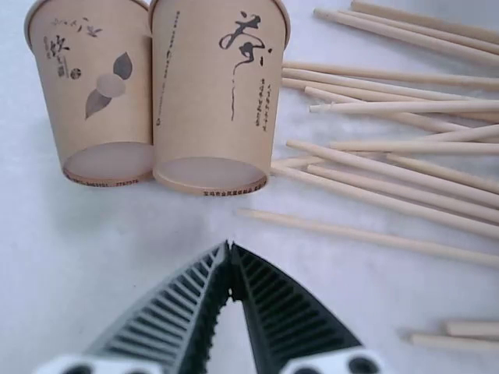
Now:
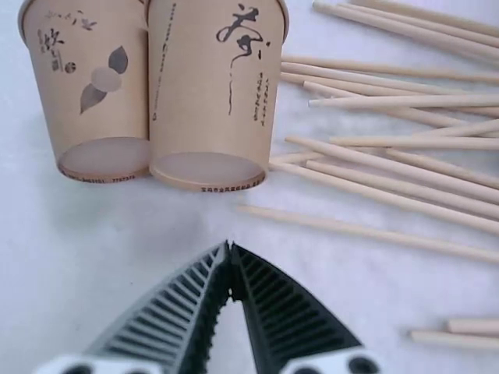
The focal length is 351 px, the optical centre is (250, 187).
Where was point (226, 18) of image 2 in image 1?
[229, 25]
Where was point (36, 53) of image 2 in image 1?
[42, 59]
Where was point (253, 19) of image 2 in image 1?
[255, 27]
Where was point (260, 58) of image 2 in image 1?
[261, 65]
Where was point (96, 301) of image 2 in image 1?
[99, 303]
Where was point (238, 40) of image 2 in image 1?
[240, 47]
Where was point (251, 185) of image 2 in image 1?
[253, 189]
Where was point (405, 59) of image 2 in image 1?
[405, 65]
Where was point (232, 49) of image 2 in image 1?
[235, 56]
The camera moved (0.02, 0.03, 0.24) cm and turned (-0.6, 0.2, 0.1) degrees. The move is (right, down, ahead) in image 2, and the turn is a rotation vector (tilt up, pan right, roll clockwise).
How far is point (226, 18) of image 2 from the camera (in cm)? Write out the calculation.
In image 1: (229, 25)
Lens distortion: small
Corrected for the turn = (229, 25) rotated by (0.6, -0.2, -0.1) degrees = (227, 21)
Disparity in y = 21 − 18 = 3 px, too small to triangulate
Estimated depth ≈ 15.2 cm
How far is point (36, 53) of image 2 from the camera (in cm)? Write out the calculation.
In image 1: (42, 59)
Lens distortion: small
Corrected for the turn = (42, 59) rotated by (0.6, -0.2, -0.1) degrees = (39, 55)
Disparity in x = 39 − 36 = 3 px, too small to triangulate
Estimated depth ≈ 17.8 cm
